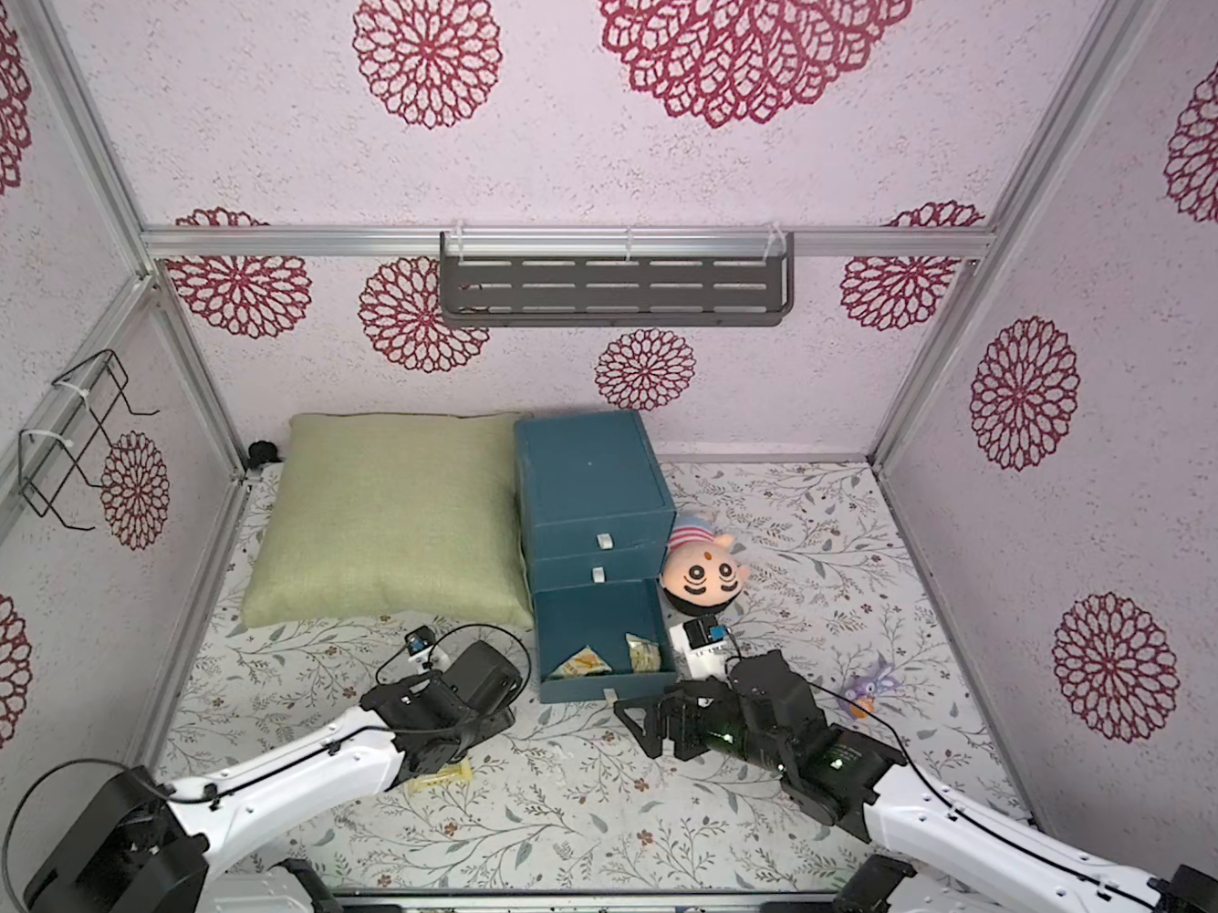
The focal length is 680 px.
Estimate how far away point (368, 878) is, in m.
0.804
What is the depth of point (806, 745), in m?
0.629
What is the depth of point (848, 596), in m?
1.058
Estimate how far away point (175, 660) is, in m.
1.037
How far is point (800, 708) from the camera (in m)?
0.621
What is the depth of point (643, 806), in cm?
85.3
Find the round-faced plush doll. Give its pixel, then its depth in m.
(702, 575), 0.974 m
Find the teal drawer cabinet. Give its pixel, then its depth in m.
(597, 498), 0.892 m
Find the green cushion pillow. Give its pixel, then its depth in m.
(431, 526), 0.975 m
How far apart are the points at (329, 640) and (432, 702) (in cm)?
40.9
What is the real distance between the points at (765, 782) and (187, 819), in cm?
69.6
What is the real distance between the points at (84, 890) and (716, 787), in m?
0.690
